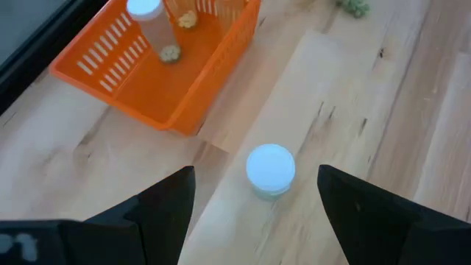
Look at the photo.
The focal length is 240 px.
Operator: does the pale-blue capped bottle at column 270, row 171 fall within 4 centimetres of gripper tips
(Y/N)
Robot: Y
